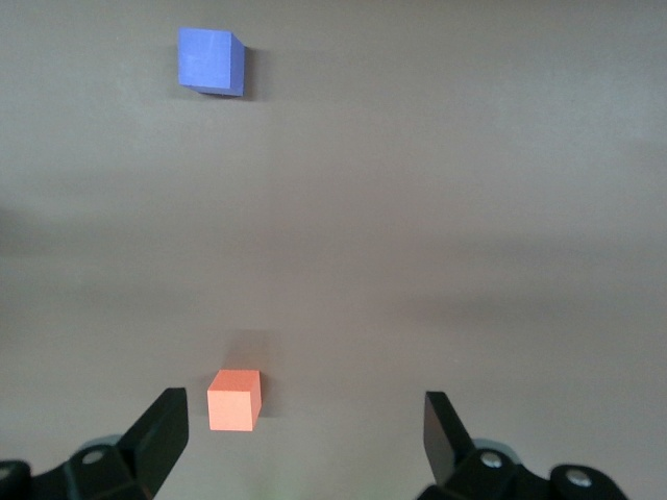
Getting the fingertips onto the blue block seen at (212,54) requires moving 126 mm left, 247 mm up and 319 mm forward.
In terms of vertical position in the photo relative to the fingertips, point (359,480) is further down.
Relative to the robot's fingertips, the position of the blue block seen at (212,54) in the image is higher.
